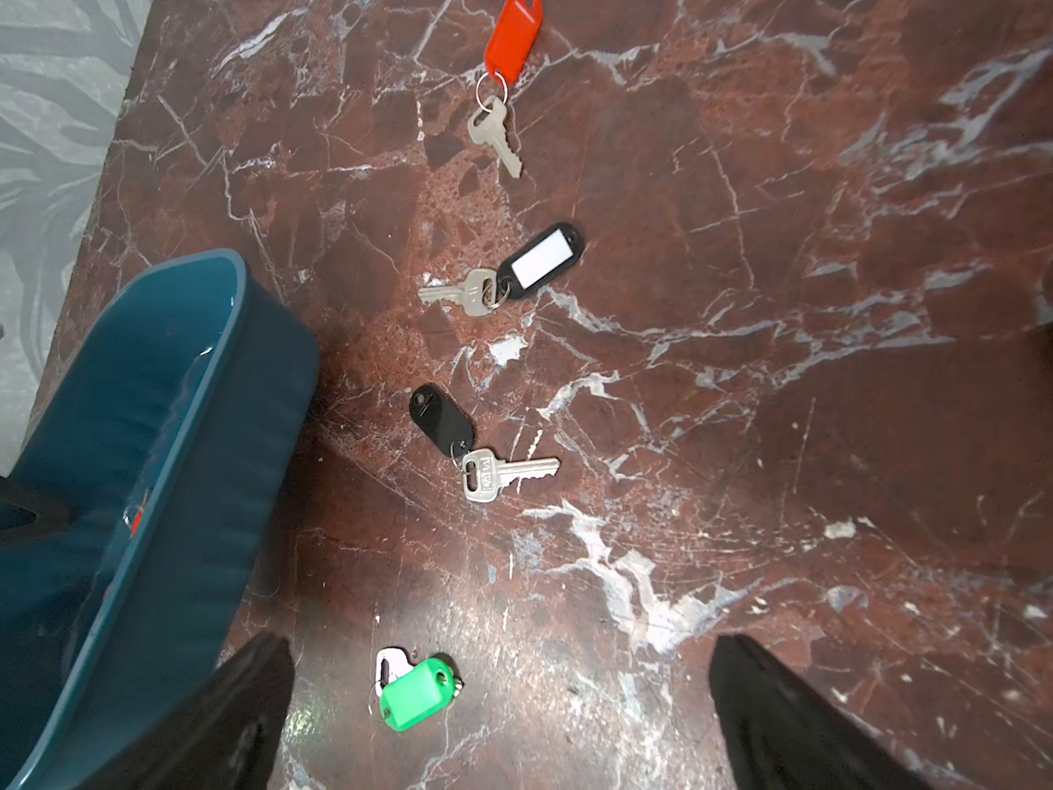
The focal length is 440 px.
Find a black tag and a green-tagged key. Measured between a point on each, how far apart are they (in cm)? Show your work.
Black tag: pixel (551, 253), depth ≈ 22.6 cm
Green-tagged key: pixel (419, 689), depth ≈ 22.7 cm
Difference in the image plane ≈ 21.8 cm
Depth difference = 22.7 - 22.6 = 0.1 cm
Total distance = sqrt(difference in the image plane^2 + depth difference^2) = sqrt(21.8^2 + 0.1^2) = 21.8 cm
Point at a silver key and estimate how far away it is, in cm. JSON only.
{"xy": [485, 473], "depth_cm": 23.0}
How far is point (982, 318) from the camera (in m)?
0.154
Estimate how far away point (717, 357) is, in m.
0.190
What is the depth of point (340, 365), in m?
0.287
